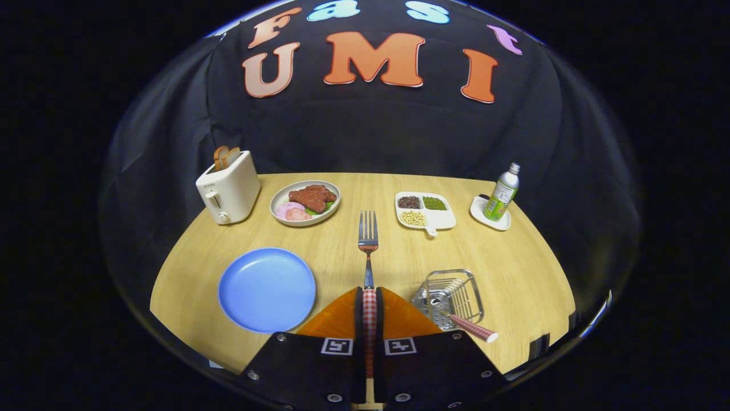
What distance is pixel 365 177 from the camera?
63.7 cm

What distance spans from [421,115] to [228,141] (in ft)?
2.929

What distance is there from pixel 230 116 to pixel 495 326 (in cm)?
122.0

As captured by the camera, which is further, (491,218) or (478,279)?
(491,218)

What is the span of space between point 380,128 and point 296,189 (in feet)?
1.247

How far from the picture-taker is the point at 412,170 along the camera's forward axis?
722 mm

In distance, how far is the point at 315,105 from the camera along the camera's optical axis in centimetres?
55.6

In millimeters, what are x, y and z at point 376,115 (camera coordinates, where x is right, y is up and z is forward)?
(23, 392, 575)

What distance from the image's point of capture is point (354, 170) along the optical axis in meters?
0.747

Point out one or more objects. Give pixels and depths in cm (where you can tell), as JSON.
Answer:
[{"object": "steel fork", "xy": [368, 242]}, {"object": "wire cutlery holder", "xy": [450, 294]}, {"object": "round blue plate", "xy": [267, 289], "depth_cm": 27.7}, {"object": "matching spoon", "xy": [465, 325]}, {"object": "wooden bench", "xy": [513, 268], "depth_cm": 31.0}]

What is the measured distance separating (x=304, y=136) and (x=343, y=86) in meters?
0.277

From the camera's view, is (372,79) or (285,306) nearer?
(285,306)

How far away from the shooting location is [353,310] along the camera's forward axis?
0.103 metres

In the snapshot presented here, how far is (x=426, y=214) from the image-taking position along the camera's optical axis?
1.452 ft

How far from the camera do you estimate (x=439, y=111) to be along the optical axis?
1.754ft

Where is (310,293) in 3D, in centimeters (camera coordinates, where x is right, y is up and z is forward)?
(-9.8, -15.3, 27.4)

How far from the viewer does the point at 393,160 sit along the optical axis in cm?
69.6

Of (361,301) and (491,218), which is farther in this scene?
(491,218)
